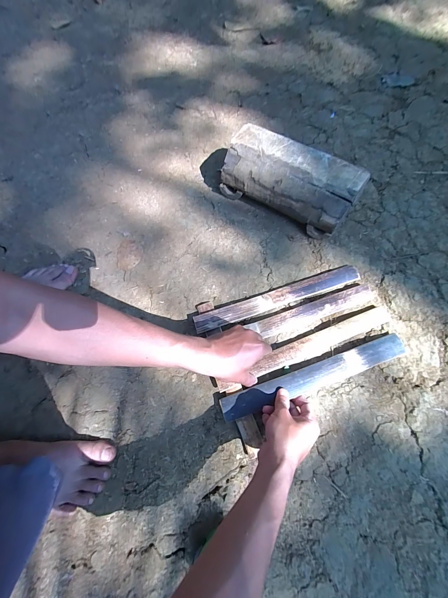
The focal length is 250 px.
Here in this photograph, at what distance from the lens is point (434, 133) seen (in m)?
0.683

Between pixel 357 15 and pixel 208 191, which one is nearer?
pixel 208 191

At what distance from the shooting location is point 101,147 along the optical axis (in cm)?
71.4

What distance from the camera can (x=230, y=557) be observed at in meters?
0.251

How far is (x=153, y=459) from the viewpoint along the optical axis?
0.427 metres

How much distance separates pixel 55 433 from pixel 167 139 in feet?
2.515

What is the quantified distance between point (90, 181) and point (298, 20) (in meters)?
0.923

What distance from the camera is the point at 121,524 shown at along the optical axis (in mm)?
404

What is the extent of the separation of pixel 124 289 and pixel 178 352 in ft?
0.911

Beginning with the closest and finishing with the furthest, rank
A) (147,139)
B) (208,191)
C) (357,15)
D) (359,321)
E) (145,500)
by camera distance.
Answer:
1. (145,500)
2. (359,321)
3. (208,191)
4. (147,139)
5. (357,15)

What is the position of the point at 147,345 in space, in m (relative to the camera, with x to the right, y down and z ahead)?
(-0.097, 0.059, 0.320)

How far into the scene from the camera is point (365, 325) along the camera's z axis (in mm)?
489

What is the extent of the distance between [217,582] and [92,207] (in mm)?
722

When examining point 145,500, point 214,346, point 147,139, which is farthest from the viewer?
point 147,139

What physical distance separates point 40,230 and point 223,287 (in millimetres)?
494

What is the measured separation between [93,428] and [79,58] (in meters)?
1.244

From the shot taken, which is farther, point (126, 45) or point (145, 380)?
point (126, 45)

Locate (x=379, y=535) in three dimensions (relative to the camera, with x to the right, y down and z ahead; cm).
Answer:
(24.0, 36.3, 38.8)

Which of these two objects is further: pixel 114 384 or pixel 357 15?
pixel 357 15

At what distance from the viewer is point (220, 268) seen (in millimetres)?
555

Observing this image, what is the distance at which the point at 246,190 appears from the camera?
580mm

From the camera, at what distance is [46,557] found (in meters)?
0.394

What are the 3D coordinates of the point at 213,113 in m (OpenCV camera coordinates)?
(-0.033, -0.552, 0.750)
